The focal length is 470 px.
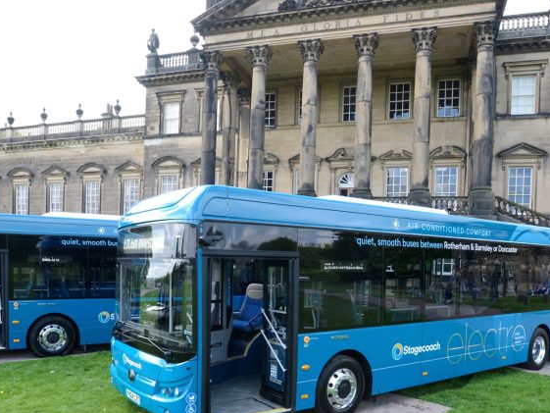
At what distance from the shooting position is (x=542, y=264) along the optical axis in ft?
35.9

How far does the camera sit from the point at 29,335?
10.1m

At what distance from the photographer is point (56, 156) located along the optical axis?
3769cm

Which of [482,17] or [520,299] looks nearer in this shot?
[520,299]

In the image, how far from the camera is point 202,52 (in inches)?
1039

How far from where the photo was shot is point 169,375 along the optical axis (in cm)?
571

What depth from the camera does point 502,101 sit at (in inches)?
1077

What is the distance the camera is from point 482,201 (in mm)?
22402

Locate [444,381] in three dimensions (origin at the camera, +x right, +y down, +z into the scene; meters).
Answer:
(3.39, 3.53, 9.80)

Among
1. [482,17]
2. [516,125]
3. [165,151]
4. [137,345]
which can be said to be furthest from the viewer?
[165,151]

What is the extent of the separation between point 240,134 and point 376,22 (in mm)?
10306

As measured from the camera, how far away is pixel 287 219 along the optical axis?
6.76 metres

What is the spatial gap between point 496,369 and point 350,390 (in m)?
5.25

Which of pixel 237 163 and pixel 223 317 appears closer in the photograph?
pixel 223 317

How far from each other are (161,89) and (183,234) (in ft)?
97.4

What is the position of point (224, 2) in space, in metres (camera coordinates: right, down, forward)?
(-2.74, -10.61, 25.22)

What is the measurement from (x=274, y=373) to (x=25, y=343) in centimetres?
656

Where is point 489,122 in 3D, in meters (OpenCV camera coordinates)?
(9.48, -3.72, 22.62)

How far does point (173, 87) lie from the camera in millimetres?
33218

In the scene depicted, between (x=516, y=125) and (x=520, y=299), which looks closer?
(x=520, y=299)

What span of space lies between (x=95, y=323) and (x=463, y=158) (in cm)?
2232

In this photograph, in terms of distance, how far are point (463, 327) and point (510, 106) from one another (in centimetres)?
2179

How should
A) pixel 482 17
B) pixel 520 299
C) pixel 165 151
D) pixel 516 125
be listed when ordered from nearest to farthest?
pixel 520 299 < pixel 482 17 < pixel 516 125 < pixel 165 151
